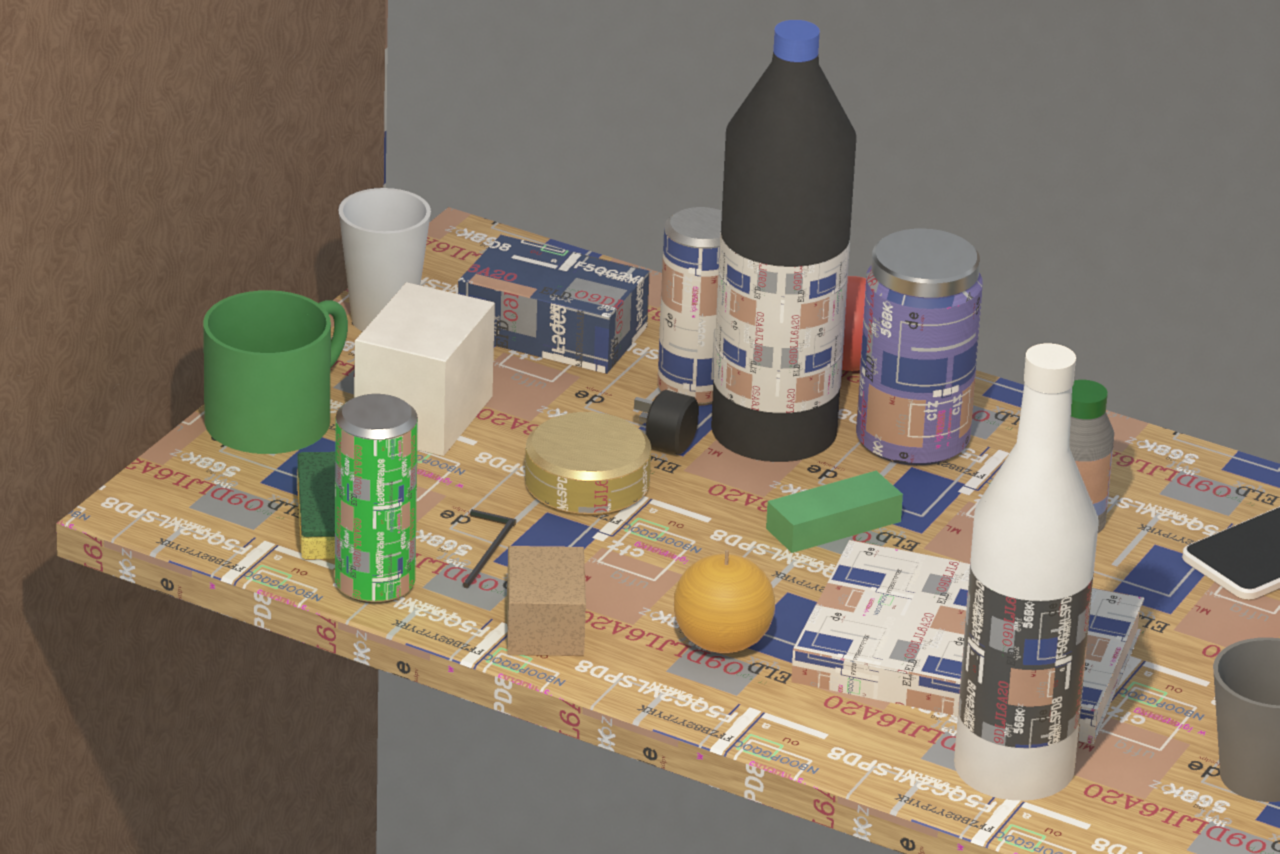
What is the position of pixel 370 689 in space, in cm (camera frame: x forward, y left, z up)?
(413.8, 21.4, -20.8)

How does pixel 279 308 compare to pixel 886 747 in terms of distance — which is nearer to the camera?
pixel 886 747

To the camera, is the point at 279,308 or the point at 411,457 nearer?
the point at 411,457

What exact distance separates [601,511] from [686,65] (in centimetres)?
228.6

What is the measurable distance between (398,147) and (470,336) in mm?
2016

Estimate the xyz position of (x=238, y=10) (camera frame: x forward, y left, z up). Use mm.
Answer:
(3638, 280, 291)

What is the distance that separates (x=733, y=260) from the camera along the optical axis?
11.553 ft

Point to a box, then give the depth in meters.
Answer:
[560,302], 3.665 meters

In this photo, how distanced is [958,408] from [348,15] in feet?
1.833

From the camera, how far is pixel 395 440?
335.2 cm

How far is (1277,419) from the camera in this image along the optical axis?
5.159 meters

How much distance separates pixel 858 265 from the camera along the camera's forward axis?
538.9cm

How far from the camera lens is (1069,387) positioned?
3.131 meters

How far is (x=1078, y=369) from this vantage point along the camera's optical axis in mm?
5227

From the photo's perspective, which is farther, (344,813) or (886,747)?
(344,813)

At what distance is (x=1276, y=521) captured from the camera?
3528 mm

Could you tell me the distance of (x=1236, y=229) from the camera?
5482 millimetres

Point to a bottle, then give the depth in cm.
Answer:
[783,259], 350.0 cm

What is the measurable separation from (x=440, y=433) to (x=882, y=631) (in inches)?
14.86
